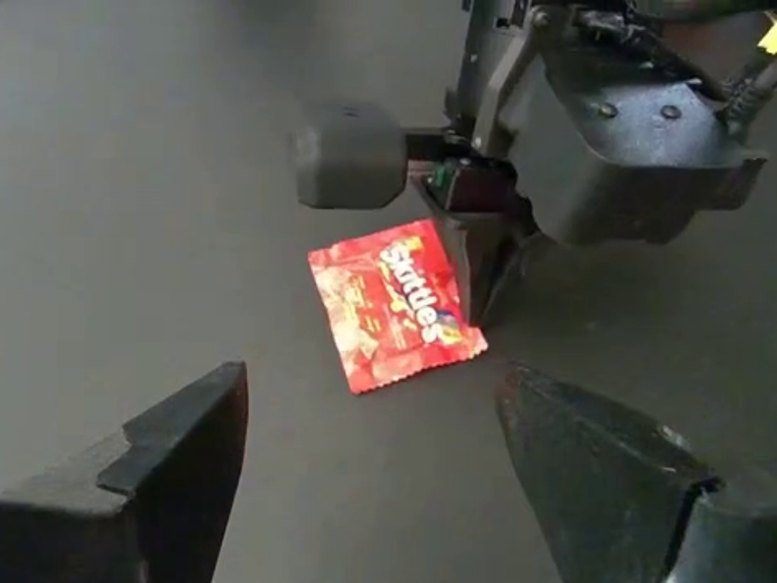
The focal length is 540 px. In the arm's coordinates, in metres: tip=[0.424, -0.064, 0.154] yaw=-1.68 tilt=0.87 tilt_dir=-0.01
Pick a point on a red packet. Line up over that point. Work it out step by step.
Red packet: pixel (384, 279)
Spot straight below the gripper: (391, 506)
Error right in the image: about 0.004 m
Error up in the image: about 0.114 m
Image right, in the arm's axes = (cos(yaw), sin(yaw)) = (cos(-1.68), sin(-1.68)) = (-0.109, -0.994)
Image up, in the arm's axes = (-sin(yaw), cos(yaw)) = (0.994, -0.109)
Move = error right * image right + error up * image up = 0.004 * (-0.109, -0.994) + 0.114 * (0.994, -0.109) = (0.113, -0.016) m
Goal = tip + move = (0.424, -0.064) + (0.113, -0.016) = (0.537, -0.080) m
Length of the move = sqrt(0.113^2 + (-0.016)^2) = 0.114 m
Lined up before the move (within 0.02 m)? 0.114 >= 0.02, so no
